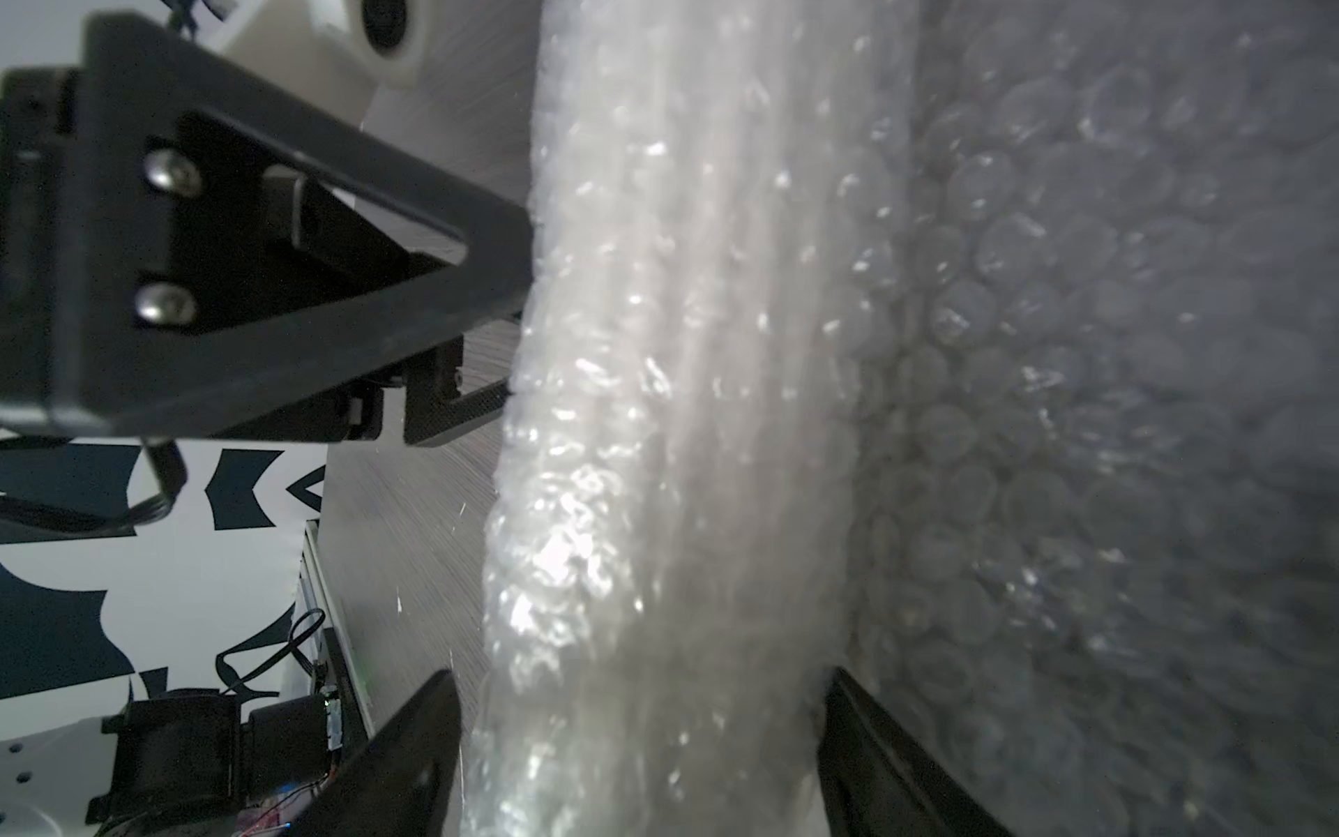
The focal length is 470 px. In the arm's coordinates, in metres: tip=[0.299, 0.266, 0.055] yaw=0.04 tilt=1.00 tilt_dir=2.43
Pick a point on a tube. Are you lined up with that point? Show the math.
Tube: pixel (653, 434)
Going straight down, the gripper lands at: (652, 689)
Error right in the picture ≈ 0.023 m
Error up in the picture ≈ 0.044 m
Picture right, in the arm's axes = (cos(yaw), sin(yaw)) = (cos(0.04), sin(0.04)) = (0.999, 0.040)
Picture up, in the arm's axes = (-sin(yaw), cos(yaw)) = (-0.040, 0.999)
Move = error right × picture right + error up × picture up = 0.023 × (0.999, 0.040) + 0.044 × (-0.040, 0.999) = (0.021, 0.045) m
Target = tip + move = (0.299, 0.266) + (0.021, 0.045) = (0.320, 0.311) m
Distance to move = √(0.021² + 0.045²) = 0.050 m
Lined up (within 0.02 m)? 0.050 ≥ 0.02, so no
